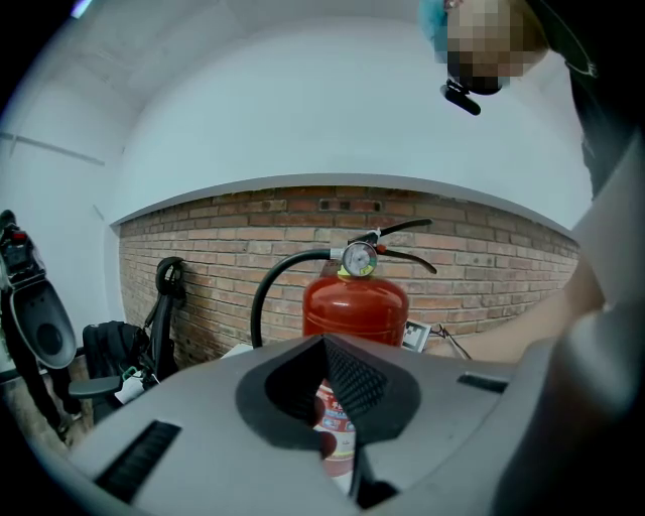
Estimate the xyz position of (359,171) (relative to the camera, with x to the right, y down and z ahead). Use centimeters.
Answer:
(10.9, -25.2, 39.6)

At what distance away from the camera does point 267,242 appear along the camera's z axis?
599 mm

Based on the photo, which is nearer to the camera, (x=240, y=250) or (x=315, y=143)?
(x=315, y=143)

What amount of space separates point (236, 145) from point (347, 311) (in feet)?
2.19

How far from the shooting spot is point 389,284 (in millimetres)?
161

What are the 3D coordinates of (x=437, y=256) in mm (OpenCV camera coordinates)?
(446, -9, 500)

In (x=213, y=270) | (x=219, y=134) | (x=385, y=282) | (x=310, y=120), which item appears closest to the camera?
(x=385, y=282)

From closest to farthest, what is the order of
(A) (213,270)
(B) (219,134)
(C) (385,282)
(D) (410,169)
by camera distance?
(C) (385,282)
(D) (410,169)
(B) (219,134)
(A) (213,270)

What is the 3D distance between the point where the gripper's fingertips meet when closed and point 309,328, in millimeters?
54

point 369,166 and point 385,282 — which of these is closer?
point 385,282

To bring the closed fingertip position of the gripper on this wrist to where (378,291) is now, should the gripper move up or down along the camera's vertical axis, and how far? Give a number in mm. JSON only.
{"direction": "up", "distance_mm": 20}

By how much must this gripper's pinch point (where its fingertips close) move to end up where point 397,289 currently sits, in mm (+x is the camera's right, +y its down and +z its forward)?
(78, -19, 49)

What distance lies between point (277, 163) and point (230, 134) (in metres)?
0.30

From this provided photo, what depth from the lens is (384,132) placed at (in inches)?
14.72

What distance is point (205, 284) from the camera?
657 mm

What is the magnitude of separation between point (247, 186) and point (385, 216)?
0.53 m

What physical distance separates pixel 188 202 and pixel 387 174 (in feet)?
3.24

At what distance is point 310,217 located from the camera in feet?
1.87

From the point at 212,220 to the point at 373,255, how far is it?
0.79 m

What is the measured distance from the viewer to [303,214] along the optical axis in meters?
0.57

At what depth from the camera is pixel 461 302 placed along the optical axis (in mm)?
483

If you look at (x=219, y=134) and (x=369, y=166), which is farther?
(x=219, y=134)

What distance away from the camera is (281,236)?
58.9 centimetres

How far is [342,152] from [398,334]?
18.69 inches

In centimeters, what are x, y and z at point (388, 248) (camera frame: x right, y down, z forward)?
(24.5, -3.9, 52.9)

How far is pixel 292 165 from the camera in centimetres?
42.3

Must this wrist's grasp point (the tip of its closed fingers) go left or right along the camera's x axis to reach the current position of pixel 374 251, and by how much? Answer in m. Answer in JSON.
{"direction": "right", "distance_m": 0.046}
